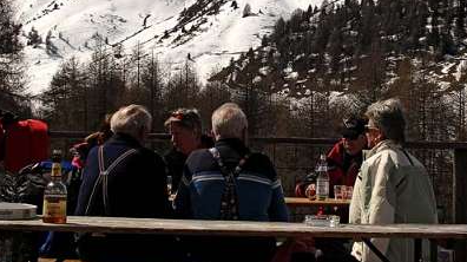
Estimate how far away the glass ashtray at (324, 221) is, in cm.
587.3
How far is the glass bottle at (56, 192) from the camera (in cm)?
509.4
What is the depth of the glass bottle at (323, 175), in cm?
797.7
